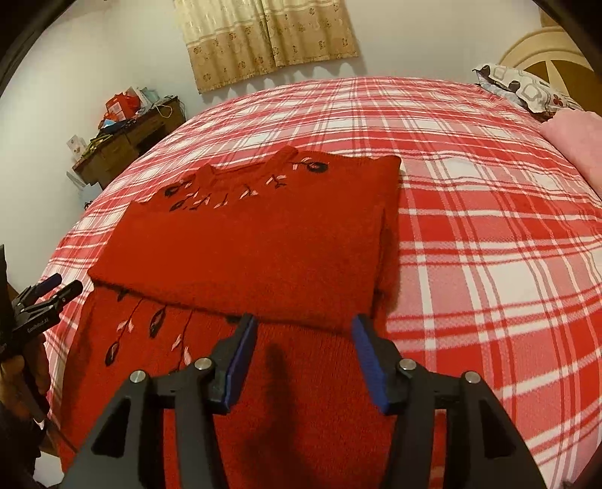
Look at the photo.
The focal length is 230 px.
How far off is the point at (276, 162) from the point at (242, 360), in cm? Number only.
26.8
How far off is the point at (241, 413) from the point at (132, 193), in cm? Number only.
55.6
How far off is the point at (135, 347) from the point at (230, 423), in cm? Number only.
11.7
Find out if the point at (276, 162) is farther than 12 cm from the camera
yes
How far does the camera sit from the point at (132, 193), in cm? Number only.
43.0
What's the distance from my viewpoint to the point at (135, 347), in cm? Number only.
15.3
